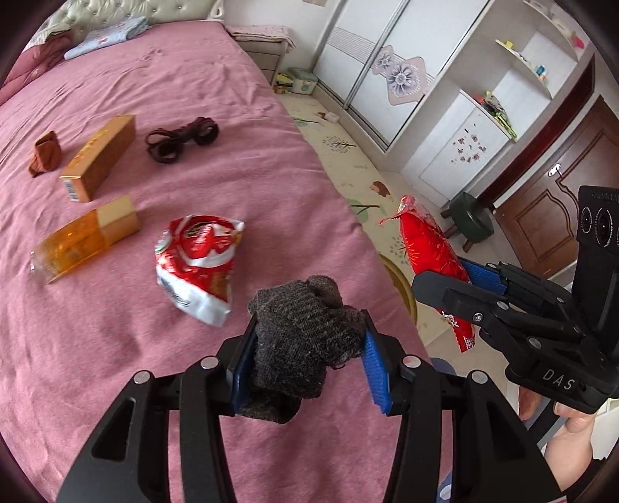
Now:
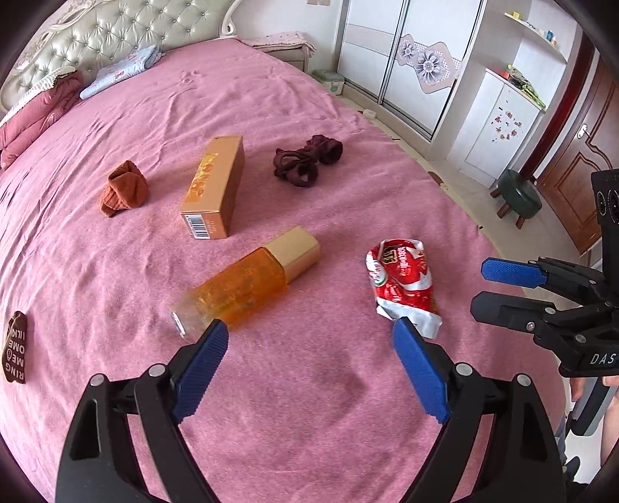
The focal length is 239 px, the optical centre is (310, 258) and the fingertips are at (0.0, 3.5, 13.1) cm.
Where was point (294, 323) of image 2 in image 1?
[102, 278]
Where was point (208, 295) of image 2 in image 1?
[52, 242]
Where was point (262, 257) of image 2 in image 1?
[91, 218]
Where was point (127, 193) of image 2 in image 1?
[44, 159]
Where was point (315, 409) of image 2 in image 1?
[95, 357]
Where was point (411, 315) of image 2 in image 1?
[186, 291]
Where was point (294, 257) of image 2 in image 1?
[111, 221]
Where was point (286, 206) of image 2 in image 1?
[142, 179]
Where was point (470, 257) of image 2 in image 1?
[325, 253]
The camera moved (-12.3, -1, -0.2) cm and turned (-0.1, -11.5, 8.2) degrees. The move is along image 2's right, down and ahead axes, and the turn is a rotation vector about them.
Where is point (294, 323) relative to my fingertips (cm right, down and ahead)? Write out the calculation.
In image 1: (102, 278)
Lens distortion: too large to triangulate
Estimated depth ≈ 17.0 cm
Right of the camera = (x − centre x) × depth / focal length = (294 − 310) × 17.0 / 239 = -1.1 cm
Down from the camera = (y − centre y) × depth / focal length = (323 − 258) × 17.0 / 239 = 4.6 cm
Offset = (right, down, depth) − fingertips = (-1.1, 4.6, 17.0) − (0.0, 3.5, 13.1) = (-1.1, 1.1, 3.9) cm
Between the fingers? no
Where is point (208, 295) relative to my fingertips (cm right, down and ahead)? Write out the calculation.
In image 1: (52, 242)
Lens distortion: too large to triangulate
Estimated depth ≈ 15.0 cm
Right of the camera ≈ -6.9 cm
Down from the camera ≈ 2.5 cm
Offset = (right, down, depth) − fingertips = (-6.9, 2.5, 15.0) − (0.0, 3.5, 13.1) = (-6.9, -1.0, 1.9) cm
Between the fingers? no
